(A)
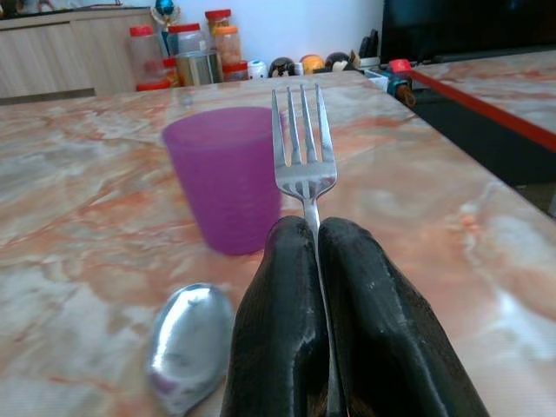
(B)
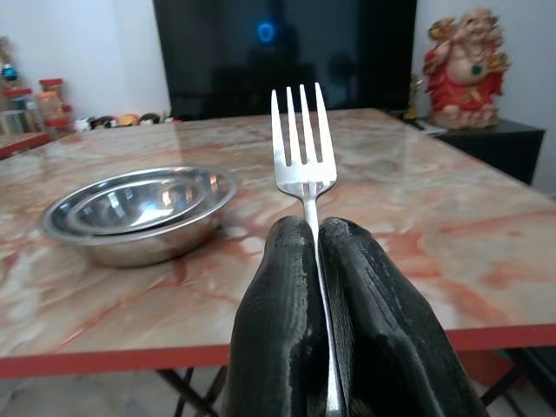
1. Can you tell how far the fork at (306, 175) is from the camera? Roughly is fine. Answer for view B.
roughly 129mm
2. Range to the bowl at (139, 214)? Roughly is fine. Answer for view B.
roughly 328mm
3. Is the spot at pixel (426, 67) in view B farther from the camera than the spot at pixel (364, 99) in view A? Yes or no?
yes
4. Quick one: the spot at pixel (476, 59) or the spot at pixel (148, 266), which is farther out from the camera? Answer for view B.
the spot at pixel (476, 59)
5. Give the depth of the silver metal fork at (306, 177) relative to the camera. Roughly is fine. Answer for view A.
roughly 127mm
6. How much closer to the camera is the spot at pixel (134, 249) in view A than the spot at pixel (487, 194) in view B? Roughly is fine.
153mm
